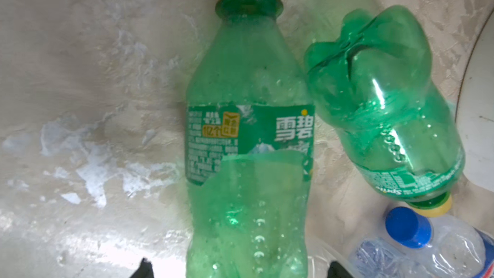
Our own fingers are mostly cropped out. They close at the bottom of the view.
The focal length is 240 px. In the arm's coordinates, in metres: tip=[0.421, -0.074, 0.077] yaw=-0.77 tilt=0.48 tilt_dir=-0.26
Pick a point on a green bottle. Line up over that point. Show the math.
Green bottle: at (245, 150)
Going straight down, the gripper lands at: (234, 268)
Gap right in the image: about 0.005 m
Gap up in the image: about 0.045 m
Image right, in the arm's axes = (cos(yaw), sin(yaw)) = (cos(-0.77), sin(-0.77)) = (0.718, -0.696)
Image up, in the arm's axes = (-sin(yaw), cos(yaw)) = (0.696, 0.718)
Move = gap right * image right + gap up * image up = 0.005 * (0.718, -0.696) + 0.045 * (0.696, 0.718) = (0.035, 0.029) m
Target = tip + move = (0.421, -0.074) + (0.035, 0.029) = (0.456, -0.045) m
Length of the move = sqrt(0.035^2 + 0.029^2) = 0.045 m
Lined up before the move (within 0.02 m)? 0.045 >= 0.02, so no
